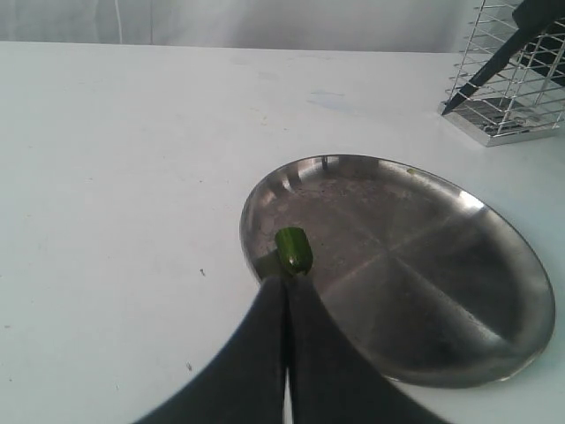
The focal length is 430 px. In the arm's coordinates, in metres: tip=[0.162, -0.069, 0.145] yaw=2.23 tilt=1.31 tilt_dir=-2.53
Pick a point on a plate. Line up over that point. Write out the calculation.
Plate: at (415, 266)
Spot straight below the gripper: below the picture
Gap right in the picture ≈ 0.138 m
Gap up in the picture ≈ 0.180 m
Picture right, in the arm's axes = (cos(yaw), sin(yaw)) = (cos(2.23), sin(2.23)) = (-0.612, 0.790)
Picture up, in the arm's axes = (-sin(yaw), cos(yaw)) = (-0.790, -0.612)
Move = gap right × picture right + gap up × picture up = 0.138 × (-0.612, 0.790) + 0.180 × (-0.790, -0.612) = (-0.227, -0.001) m
Target = tip + move = (0.162, -0.069) + (-0.227, -0.001) = (-0.065, -0.070) m
Length of the move = √((-0.227)² + (-0.001)²) = 0.227 m
Lined up before moving (within 0.02 m)? 0.227 ≥ 0.02, so no
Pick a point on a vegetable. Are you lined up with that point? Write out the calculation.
Vegetable: at (293, 250)
Spot straight below the gripper: below the picture
Gap right in the picture ≈ 0.031 m
Gap up in the picture ≈ 0.162 m
Picture right, in the arm's axes = (cos(yaw), sin(yaw)) = (cos(2.23), sin(2.23)) = (-0.612, 0.790)
Picture up, in the arm's axes = (-sin(yaw), cos(yaw)) = (-0.790, -0.612)
Move = gap right × picture right + gap up × picture up = 0.031 × (-0.612, 0.790) + 0.162 × (-0.790, -0.612) = (-0.147, -0.075) m
Target = tip + move = (0.162, -0.069) + (-0.147, -0.075) = (0.015, -0.144) m
Length of the move = √((-0.147)² + (-0.075)²) = 0.165 m
Lined up (within 0.02 m)? 0.165 ≥ 0.02, so no
